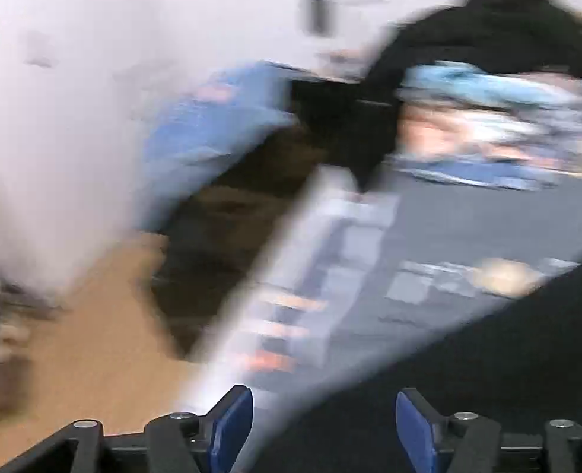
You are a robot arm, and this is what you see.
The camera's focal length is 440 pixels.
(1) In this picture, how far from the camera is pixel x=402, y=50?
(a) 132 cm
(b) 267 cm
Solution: (a) 132 cm
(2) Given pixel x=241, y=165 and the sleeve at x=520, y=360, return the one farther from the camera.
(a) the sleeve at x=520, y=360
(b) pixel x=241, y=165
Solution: (b) pixel x=241, y=165
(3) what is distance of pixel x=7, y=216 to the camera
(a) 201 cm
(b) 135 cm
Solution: (b) 135 cm
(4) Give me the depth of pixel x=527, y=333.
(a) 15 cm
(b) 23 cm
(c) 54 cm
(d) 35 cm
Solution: (d) 35 cm
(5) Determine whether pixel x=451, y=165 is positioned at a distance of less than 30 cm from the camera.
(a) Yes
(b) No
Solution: (b) No
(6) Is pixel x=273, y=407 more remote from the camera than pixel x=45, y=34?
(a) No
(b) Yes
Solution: (a) No
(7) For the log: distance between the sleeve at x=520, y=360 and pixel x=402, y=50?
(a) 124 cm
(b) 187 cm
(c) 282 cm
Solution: (a) 124 cm
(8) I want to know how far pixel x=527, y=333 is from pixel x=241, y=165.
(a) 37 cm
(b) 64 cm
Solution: (b) 64 cm
